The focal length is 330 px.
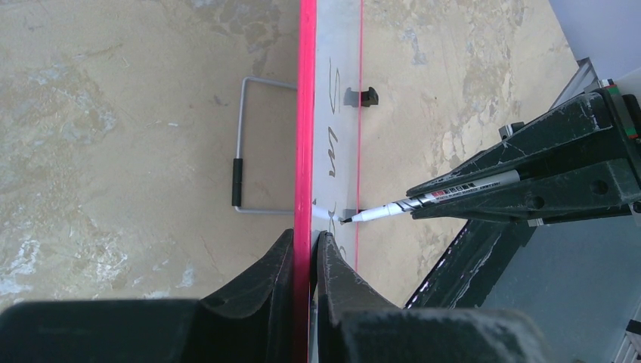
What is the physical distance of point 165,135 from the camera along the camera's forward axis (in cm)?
33.3

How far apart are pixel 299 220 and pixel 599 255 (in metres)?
0.821

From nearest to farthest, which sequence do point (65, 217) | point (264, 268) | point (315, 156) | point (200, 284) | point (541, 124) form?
point (264, 268), point (315, 156), point (541, 124), point (65, 217), point (200, 284)

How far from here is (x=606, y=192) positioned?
0.164 metres

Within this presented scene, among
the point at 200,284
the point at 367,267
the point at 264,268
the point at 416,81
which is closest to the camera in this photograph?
the point at 264,268

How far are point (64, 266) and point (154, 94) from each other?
183 millimetres

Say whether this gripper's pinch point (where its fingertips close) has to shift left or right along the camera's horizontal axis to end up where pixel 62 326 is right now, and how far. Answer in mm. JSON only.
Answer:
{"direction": "left", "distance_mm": 18}

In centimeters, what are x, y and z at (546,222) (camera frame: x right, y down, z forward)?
(15.9, 2.8, 23.2)

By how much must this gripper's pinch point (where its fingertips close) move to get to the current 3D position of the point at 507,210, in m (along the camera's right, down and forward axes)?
(0.125, -0.007, 0.060)

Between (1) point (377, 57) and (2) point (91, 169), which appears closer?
(2) point (91, 169)

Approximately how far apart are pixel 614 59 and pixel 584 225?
33.7 centimetres

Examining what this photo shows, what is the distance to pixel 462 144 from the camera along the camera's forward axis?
1.705ft

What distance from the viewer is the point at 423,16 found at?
48.7cm

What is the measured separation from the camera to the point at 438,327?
0.033 m

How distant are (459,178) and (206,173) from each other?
0.255 meters

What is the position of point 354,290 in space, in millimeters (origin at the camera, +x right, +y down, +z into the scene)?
(7, 27, 83)

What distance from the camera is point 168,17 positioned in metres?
0.335

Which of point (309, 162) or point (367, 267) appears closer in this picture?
point (309, 162)

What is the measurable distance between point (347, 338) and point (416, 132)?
1.553 ft

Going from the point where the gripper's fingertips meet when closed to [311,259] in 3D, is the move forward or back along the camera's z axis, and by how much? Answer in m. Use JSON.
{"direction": "back", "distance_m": 0.031}

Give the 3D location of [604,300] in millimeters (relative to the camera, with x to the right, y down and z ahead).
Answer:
(593, 247, 683)

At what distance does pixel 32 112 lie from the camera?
0.287 m

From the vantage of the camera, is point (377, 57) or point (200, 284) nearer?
point (200, 284)

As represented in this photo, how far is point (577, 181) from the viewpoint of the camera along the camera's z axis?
17.4 cm

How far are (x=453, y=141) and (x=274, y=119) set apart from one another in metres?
0.290

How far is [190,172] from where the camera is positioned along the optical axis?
1.125 feet

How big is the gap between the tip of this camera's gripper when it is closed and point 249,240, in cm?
23.8
